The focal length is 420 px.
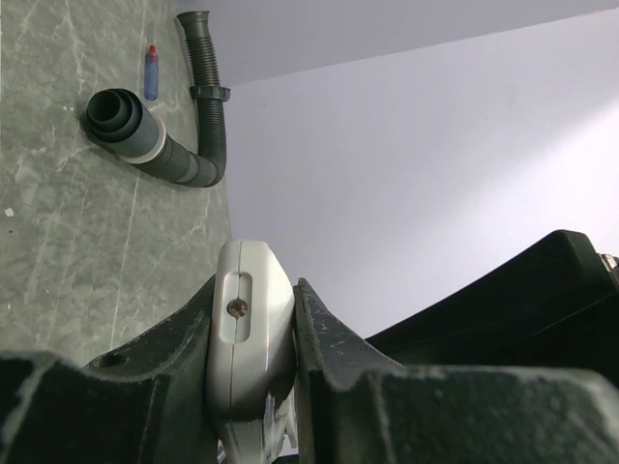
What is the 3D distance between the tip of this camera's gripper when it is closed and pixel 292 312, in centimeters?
3.2

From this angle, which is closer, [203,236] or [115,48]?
[115,48]

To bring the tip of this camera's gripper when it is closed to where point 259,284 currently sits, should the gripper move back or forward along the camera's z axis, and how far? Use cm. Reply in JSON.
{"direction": "back", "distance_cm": 4.5}

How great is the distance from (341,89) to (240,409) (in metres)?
0.926

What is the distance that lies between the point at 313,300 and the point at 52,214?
265mm

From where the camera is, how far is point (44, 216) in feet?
0.960

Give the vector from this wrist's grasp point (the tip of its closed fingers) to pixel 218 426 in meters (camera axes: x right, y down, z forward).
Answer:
(-0.005, 0.027, -0.053)

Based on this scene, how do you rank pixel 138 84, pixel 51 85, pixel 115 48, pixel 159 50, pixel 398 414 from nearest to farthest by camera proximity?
pixel 398 414
pixel 51 85
pixel 115 48
pixel 138 84
pixel 159 50

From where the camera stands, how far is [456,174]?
885 mm

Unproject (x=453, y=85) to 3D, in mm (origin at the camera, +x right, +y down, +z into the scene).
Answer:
(309, -316, 923)

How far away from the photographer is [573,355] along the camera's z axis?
0.140m

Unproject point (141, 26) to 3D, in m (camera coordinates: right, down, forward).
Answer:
(-0.222, -0.272, 0.535)

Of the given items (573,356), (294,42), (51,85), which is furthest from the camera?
(294,42)

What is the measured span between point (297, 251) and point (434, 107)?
1.404ft

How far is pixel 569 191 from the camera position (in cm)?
86.8

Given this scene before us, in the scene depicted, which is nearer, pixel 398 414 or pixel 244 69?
pixel 398 414

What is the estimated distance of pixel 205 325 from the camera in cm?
9.8

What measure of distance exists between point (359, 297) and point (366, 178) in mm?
250

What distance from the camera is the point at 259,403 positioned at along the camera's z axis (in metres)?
0.092

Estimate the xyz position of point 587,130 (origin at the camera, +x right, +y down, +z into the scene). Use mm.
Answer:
(567, -207, 889)

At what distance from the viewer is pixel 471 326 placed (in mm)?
150

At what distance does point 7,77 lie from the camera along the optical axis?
0.274m

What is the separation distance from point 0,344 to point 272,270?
8.84 inches

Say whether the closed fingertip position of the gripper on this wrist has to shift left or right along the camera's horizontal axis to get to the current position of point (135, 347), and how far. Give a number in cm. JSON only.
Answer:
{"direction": "left", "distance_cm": 1.8}

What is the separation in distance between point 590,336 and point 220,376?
117 millimetres

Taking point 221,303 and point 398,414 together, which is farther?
point 221,303

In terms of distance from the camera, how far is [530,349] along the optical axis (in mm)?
146
